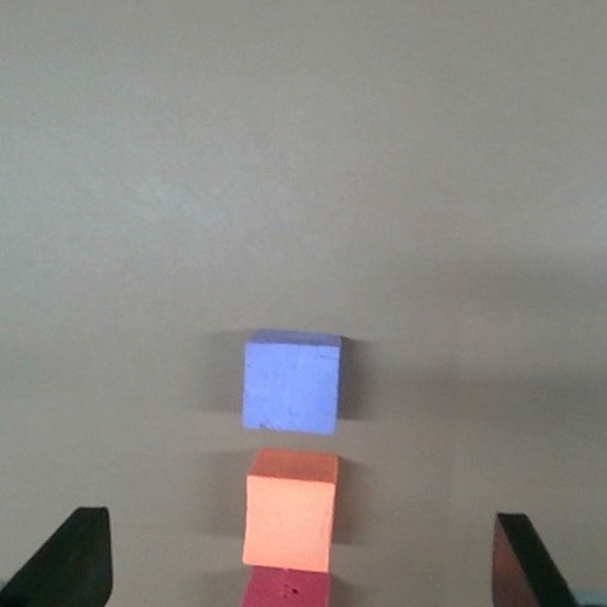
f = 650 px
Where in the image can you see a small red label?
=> This photo doesn't show any small red label.
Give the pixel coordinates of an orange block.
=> (292, 512)
